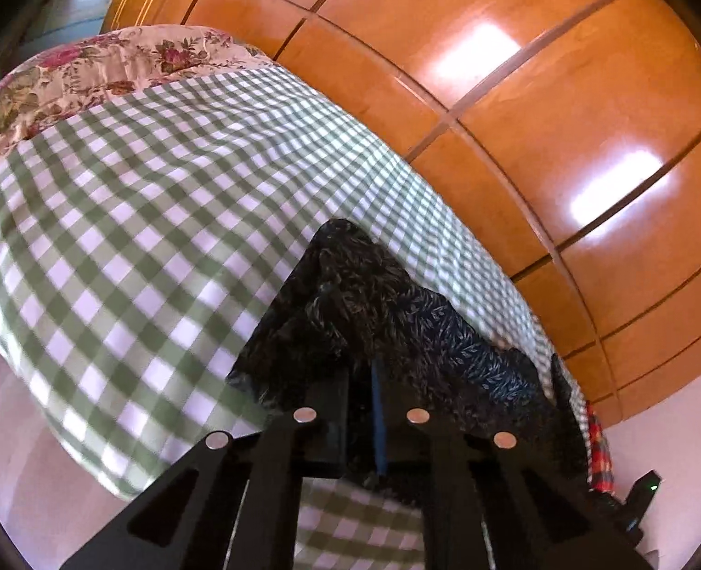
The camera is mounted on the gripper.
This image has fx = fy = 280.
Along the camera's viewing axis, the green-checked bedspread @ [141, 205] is 5.7 in out.
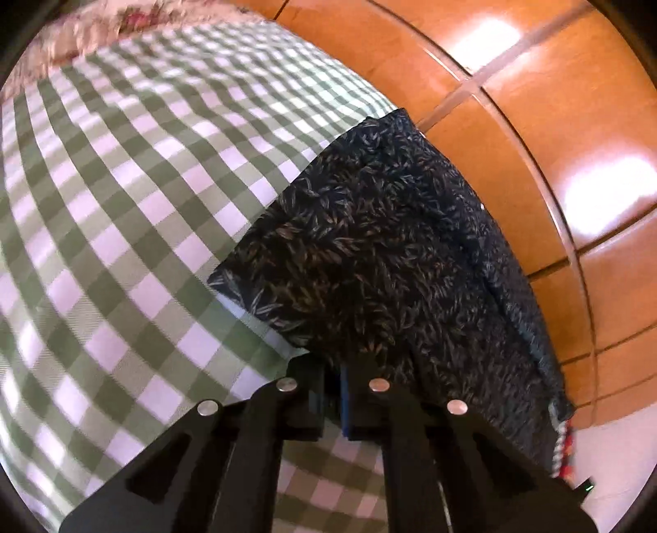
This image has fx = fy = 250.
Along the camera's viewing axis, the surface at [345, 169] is 7.0 in out.
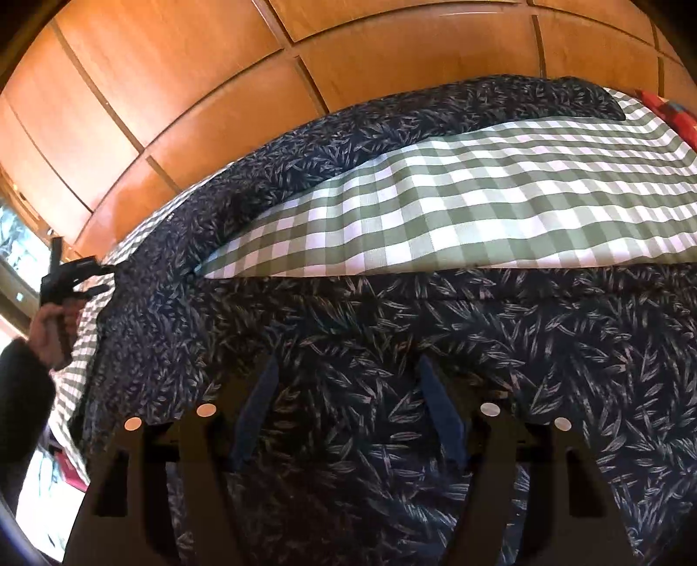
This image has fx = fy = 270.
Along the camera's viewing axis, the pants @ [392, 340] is 4.9 in out.
